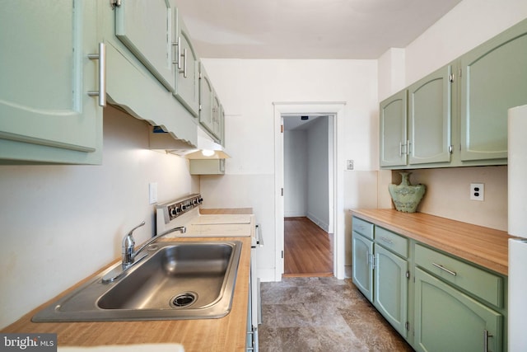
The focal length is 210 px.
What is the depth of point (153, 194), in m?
1.314
